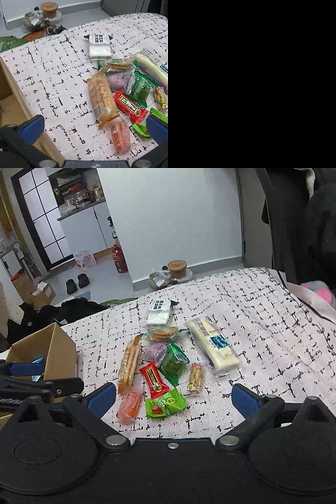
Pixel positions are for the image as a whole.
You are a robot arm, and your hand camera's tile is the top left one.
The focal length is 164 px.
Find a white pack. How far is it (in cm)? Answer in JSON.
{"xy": [99, 44], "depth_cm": 37.1}
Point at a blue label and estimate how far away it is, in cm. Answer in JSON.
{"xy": [165, 69], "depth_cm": 34.1}
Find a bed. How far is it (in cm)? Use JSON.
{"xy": [57, 71], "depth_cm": 34.5}
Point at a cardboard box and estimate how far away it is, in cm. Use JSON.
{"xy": [9, 80], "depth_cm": 19.5}
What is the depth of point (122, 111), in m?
0.295
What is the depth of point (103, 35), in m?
0.381
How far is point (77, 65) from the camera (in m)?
0.360
